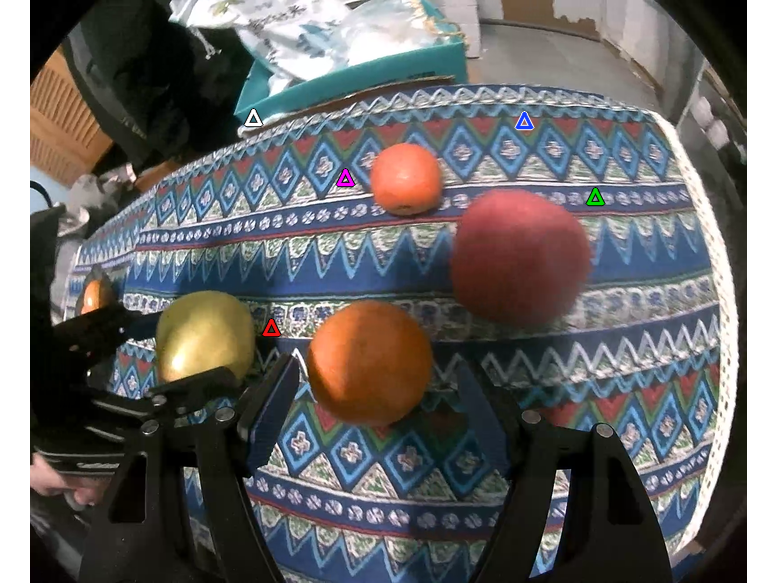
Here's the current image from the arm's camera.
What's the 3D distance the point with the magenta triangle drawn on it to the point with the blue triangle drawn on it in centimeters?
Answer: 15.0 centimetres
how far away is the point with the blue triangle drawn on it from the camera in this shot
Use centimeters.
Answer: 16.2 centimetres
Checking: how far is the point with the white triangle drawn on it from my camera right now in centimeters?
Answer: 33.2 centimetres
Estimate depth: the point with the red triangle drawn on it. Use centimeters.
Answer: 19.2 centimetres
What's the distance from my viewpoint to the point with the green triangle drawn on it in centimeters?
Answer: 14.4 centimetres
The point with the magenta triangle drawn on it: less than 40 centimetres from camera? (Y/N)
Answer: Y
